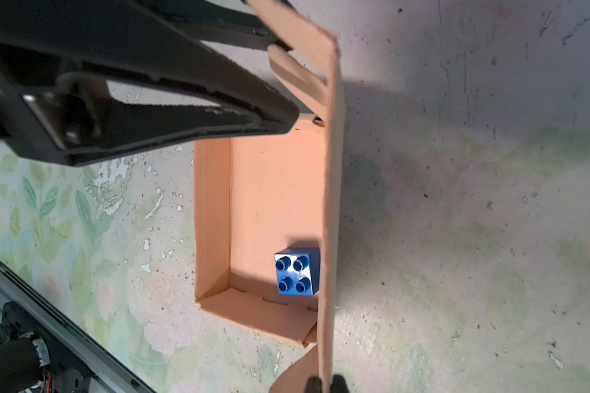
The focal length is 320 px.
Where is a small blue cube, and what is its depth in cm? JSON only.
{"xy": [297, 261], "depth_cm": 25.9}
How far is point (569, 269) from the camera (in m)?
0.198
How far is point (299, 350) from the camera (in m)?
0.280
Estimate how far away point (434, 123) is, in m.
0.226
